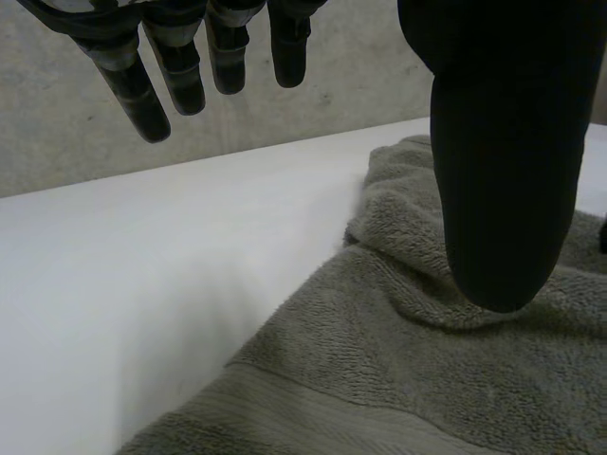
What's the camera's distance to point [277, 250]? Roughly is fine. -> 36 centimetres.
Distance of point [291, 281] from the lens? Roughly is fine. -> 31 centimetres.
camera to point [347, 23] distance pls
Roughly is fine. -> 70 centimetres.
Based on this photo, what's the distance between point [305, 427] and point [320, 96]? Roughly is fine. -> 66 centimetres.
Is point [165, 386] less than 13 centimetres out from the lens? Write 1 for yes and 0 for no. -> 0
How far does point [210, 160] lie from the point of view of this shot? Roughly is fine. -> 68 centimetres.
